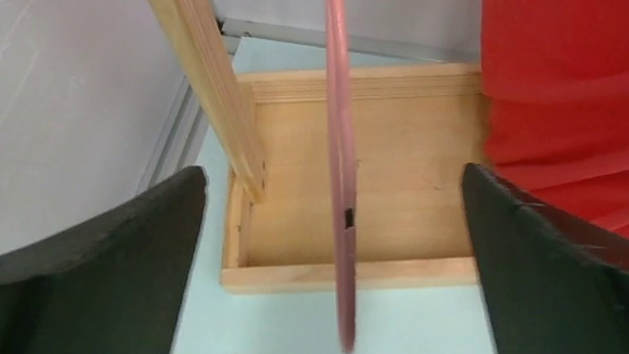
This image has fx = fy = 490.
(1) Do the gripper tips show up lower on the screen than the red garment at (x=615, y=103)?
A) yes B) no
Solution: A
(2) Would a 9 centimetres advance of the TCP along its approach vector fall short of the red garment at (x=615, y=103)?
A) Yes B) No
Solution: A
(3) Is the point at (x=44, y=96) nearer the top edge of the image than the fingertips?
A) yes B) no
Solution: A
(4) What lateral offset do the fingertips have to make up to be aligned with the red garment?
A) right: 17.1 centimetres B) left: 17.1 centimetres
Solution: A
